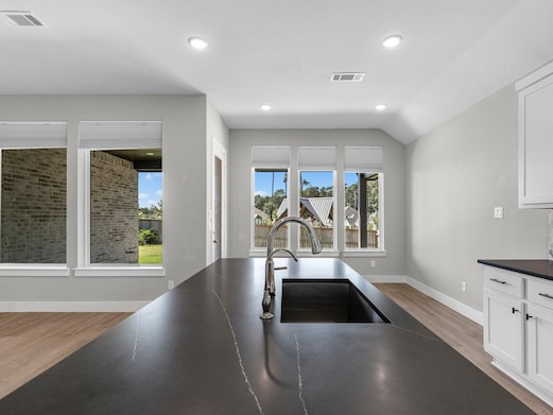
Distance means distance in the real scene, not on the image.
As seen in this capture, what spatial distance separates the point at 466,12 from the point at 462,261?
2.80 meters

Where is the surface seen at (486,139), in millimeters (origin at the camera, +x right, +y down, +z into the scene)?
(2286, -737, 3549)

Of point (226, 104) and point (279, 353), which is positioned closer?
point (279, 353)

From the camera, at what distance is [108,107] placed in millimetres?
4137

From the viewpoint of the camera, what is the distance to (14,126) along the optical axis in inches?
165

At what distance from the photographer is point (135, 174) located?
14.8ft

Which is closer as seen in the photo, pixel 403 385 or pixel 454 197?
pixel 403 385

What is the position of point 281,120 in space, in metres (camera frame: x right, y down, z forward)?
(0.09, -1.37, 5.18)

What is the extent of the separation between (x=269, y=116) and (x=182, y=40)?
2.21m

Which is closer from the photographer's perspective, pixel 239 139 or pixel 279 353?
pixel 279 353

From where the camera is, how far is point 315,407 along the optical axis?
588mm

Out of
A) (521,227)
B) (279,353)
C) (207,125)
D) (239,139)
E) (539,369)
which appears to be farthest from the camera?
(239,139)

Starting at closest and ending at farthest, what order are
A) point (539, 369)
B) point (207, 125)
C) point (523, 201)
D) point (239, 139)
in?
point (539, 369) → point (523, 201) → point (207, 125) → point (239, 139)

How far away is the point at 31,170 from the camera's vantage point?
14.7ft

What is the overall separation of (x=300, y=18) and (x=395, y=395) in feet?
8.58

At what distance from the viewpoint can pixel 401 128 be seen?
5.19 m

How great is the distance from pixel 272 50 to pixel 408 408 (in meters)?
3.02

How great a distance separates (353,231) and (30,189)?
4.95 m

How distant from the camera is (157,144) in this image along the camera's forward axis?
4148 mm

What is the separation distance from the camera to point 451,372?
0.74 meters

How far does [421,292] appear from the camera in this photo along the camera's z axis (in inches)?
197

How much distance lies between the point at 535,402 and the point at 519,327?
1.51 ft

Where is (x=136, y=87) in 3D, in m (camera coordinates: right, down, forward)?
(-1.64, -1.40, 3.88)
